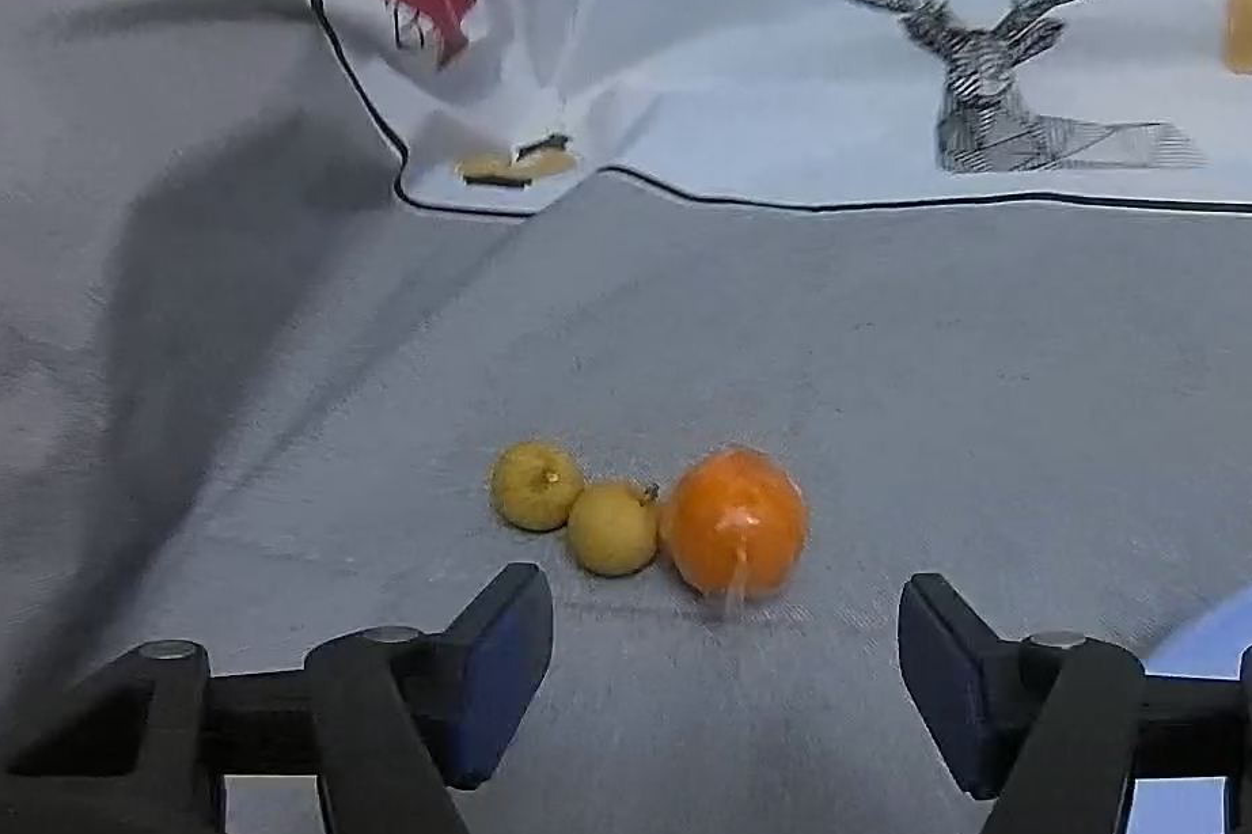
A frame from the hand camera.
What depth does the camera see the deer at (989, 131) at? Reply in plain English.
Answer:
It's 18.1 inches away.
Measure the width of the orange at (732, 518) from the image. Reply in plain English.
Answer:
That'd be about 1.5 inches.
